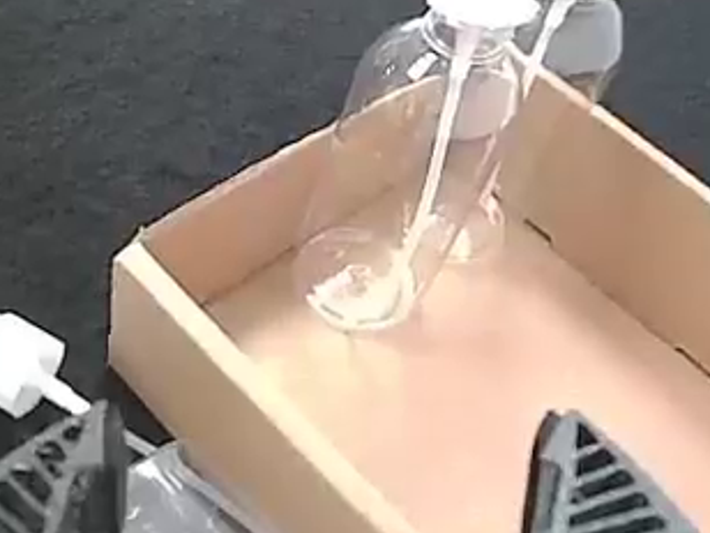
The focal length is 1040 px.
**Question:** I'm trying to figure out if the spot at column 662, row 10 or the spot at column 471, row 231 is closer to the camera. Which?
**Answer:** spot at column 471, row 231

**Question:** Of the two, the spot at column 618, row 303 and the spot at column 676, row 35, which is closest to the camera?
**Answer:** spot at column 618, row 303

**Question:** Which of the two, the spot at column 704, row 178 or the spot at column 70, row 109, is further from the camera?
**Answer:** spot at column 704, row 178

